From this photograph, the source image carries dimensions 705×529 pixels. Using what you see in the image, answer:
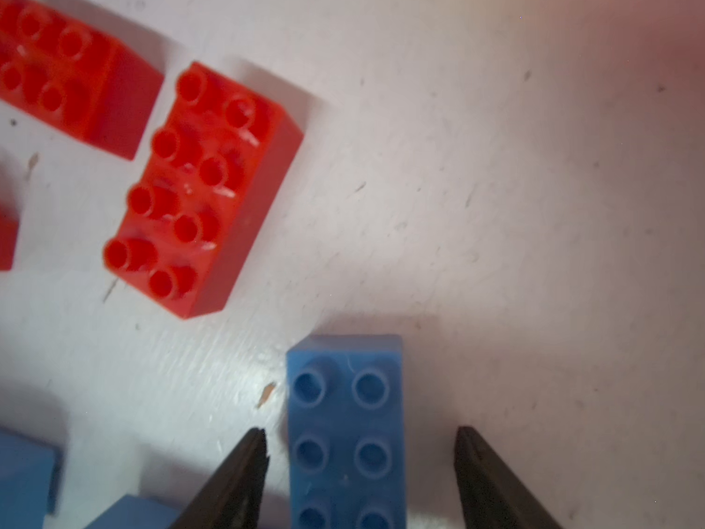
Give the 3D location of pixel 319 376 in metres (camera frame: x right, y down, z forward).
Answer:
(-0.008, 0.027, 0.081)

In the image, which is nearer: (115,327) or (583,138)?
(583,138)

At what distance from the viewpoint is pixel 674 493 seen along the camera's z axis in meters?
0.087

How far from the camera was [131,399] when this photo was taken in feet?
0.384

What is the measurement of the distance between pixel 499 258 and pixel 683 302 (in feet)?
0.165

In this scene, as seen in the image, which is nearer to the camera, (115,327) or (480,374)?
(480,374)

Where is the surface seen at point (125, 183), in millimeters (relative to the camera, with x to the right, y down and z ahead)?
(-83, -28, 117)

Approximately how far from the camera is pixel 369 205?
10.2 cm

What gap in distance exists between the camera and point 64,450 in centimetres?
12.2

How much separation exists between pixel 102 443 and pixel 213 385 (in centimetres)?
5.0

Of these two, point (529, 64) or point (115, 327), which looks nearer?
point (529, 64)

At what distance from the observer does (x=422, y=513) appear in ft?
0.326

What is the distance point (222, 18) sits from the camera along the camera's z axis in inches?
4.34

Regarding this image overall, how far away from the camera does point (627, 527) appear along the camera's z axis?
0.293 feet

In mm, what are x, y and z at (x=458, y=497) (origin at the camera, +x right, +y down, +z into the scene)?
(33, 68, 97)

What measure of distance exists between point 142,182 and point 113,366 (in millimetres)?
68

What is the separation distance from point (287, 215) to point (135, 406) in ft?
0.284

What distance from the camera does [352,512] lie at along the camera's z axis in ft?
0.269

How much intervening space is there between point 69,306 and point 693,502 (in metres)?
0.211

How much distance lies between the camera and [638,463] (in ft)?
0.291

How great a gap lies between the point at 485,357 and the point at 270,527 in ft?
0.295
